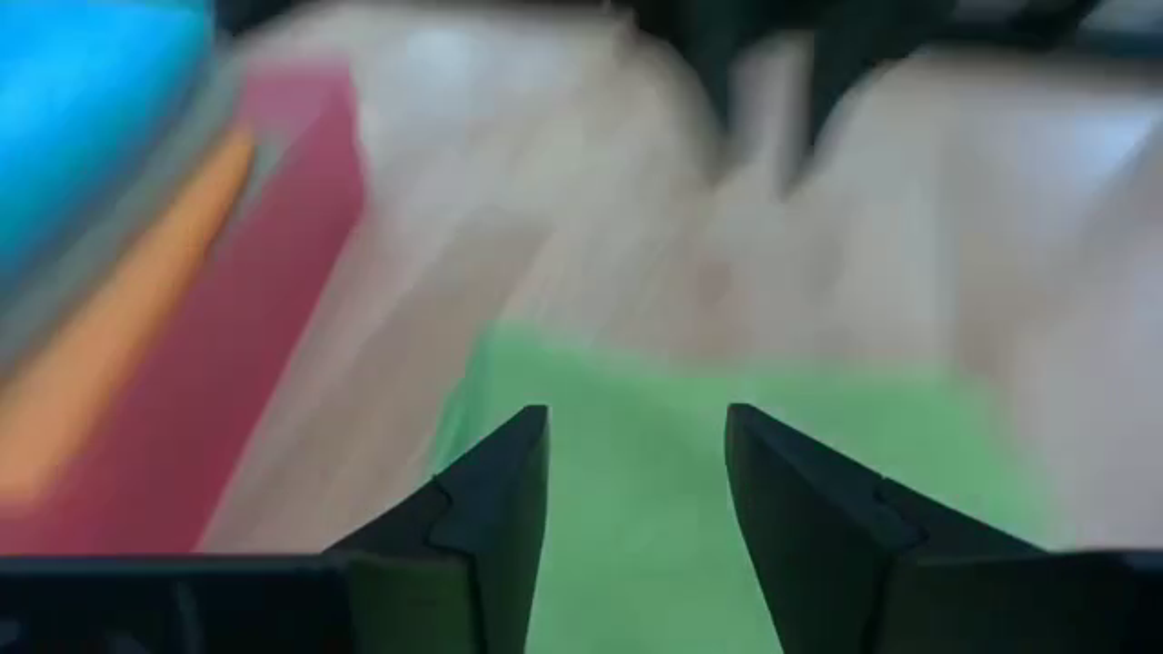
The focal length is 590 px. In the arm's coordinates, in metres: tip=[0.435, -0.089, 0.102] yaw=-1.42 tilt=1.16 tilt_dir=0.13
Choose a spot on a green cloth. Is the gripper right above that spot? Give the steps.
Green cloth: at (647, 587)
Spot straight below the gripper: (609, 634)
Error right in the image ≈ 0.012 m
Error up in the image ≈ 0.014 m
Image right, in the arm's axes = (cos(yaw), sin(yaw)) = (cos(-1.42), sin(-1.42)) = (0.150, -0.989)
Image up, in the arm's axes = (-sin(yaw), cos(yaw)) = (0.989, 0.150)
Move = error right × image right + error up × image up = 0.012 × (0.150, -0.989) + 0.014 × (0.989, 0.150) = (0.016, -0.010) m
New position = tip + move = (0.435, -0.089) + (0.016, -0.010) = (0.451, -0.099) m
Distance to move = √(0.016² + (-0.010)²) = 0.019 m
Lined up (within 0.02 m)? 0.019 < 0.02, so yes
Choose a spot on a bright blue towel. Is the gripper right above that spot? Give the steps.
Bright blue towel: at (102, 60)
Spot straight below the gripper: (609, 634)
Error right in the image ≈ -0.191 m
Error up in the image ≈ 0.163 m
Image right, in the arm's axes = (cos(yaw), sin(yaw)) = (cos(-1.42), sin(-1.42)) = (0.150, -0.989)
Image up, in the arm's axes = (-sin(yaw), cos(yaw)) = (0.989, 0.150)
Move = error right × image right + error up × image up = -0.191 × (0.150, -0.989) + 0.163 × (0.989, 0.150) = (0.133, 0.213) m
New position = tip + move = (0.435, -0.089) + (0.133, 0.213) = (0.568, 0.124) m
Distance to move = √(0.133² + 0.213²) = 0.251 m
Lined up (within 0.02 m)? 0.251 ≥ 0.02, so no
